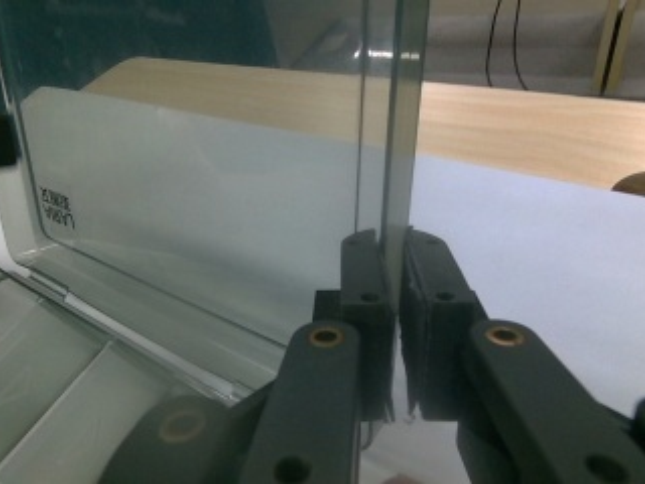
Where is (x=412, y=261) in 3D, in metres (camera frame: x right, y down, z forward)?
(0.019, 0.004, 0.091)

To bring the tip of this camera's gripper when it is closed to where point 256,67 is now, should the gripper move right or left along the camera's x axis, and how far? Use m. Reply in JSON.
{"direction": "left", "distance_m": 0.034}

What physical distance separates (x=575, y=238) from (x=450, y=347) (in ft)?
0.45

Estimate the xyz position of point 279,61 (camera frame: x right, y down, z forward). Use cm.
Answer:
(-1.1, -4.7, 11.5)

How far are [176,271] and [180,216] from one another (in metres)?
0.02

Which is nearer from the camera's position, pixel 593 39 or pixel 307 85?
pixel 307 85

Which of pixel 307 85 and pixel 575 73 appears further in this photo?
pixel 575 73

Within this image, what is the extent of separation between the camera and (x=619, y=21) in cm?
110.7

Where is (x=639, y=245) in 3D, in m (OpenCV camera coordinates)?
(0.130, 0.001, 0.170)

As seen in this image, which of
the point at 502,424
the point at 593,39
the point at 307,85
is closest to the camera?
the point at 502,424

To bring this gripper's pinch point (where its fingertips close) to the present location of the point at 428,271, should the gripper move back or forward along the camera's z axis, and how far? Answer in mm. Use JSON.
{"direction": "back", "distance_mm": 27}

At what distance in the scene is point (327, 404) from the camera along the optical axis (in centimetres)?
5.6

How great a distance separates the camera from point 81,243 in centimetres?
20.4

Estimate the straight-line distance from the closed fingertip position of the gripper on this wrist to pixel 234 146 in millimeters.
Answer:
65

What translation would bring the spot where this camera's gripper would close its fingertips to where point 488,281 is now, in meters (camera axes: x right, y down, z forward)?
(0.053, 0.010, 0.067)

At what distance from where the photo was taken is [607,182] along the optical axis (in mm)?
224

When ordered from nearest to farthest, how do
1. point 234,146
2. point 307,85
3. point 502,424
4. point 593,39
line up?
point 502,424, point 307,85, point 234,146, point 593,39

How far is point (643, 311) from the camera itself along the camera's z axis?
15.3 centimetres

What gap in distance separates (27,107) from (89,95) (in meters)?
0.04

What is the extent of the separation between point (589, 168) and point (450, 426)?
0.17 meters

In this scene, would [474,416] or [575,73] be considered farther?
[575,73]

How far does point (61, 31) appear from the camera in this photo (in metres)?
0.18

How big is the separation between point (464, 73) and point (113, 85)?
1.44 m

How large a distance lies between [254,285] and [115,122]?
86 mm

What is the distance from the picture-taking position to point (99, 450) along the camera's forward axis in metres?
0.16

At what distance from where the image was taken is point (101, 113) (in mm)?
177

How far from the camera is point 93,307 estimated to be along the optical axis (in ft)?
0.67
